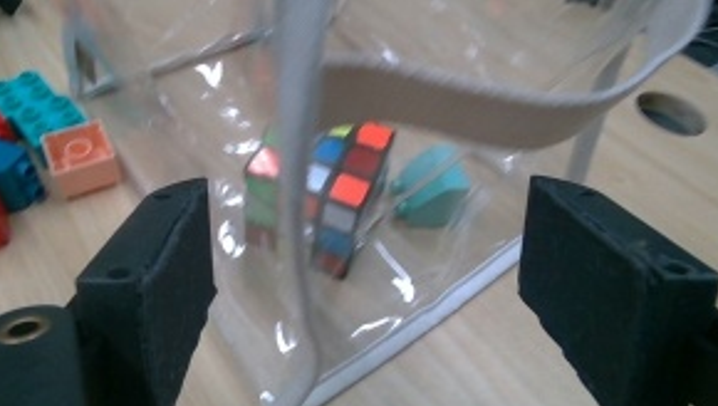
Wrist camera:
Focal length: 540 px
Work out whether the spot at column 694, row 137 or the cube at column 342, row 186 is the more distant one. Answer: the spot at column 694, row 137
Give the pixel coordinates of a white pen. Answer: not in frame
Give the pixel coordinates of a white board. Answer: not in frame
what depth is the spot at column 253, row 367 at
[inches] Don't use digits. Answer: nine inches
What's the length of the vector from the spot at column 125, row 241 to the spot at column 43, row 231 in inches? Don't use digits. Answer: nine inches
